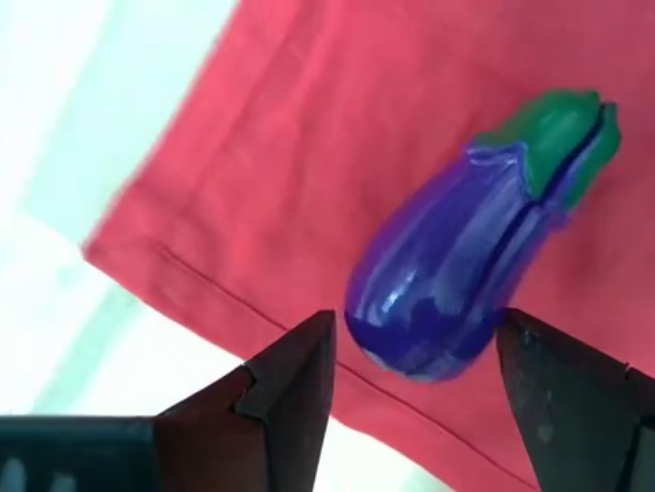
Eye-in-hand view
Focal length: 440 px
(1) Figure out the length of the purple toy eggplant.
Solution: 7.0 centimetres
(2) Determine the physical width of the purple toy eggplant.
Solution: 2.8 centimetres
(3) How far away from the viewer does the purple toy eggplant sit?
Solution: 9.2 centimetres
